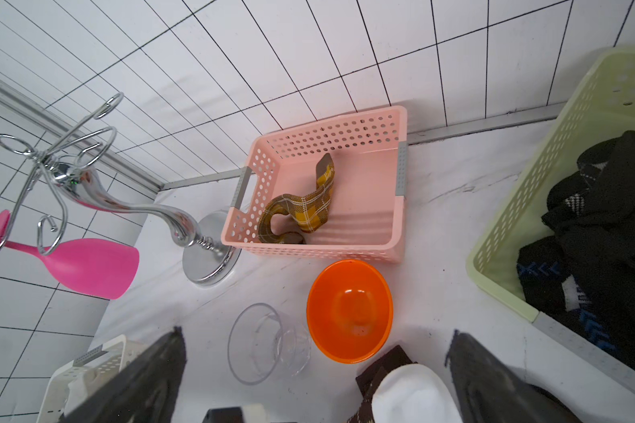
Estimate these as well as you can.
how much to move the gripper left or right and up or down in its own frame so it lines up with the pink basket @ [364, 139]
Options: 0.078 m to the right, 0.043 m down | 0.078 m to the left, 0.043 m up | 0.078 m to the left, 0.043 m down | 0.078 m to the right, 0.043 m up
0.078 m to the right, 0.043 m down
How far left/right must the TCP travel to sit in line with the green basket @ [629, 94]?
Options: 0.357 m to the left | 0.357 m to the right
0.357 m to the right
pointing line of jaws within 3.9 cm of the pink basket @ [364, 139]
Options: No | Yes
No
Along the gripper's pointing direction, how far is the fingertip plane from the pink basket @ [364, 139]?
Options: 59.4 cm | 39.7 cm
39.7 cm
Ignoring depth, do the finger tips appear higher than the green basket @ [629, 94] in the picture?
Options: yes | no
no
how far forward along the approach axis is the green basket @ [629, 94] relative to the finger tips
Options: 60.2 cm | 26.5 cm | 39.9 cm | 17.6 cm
26.5 cm
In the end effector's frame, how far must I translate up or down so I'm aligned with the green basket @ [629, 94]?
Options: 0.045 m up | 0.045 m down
0.045 m up
